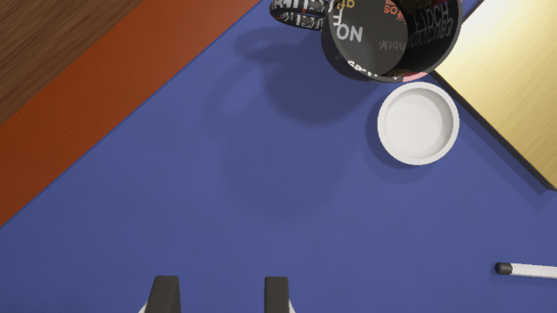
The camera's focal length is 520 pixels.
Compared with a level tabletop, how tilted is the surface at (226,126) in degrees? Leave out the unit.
0
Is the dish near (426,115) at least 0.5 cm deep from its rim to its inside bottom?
Yes
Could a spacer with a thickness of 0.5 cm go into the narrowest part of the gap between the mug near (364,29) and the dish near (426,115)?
Yes
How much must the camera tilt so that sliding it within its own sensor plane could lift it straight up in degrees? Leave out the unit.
85
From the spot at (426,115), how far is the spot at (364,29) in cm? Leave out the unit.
8.0
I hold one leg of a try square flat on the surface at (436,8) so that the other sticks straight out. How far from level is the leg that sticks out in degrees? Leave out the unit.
4
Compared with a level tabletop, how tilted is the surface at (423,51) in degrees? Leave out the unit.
85
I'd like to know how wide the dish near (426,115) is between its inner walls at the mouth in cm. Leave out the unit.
5.3
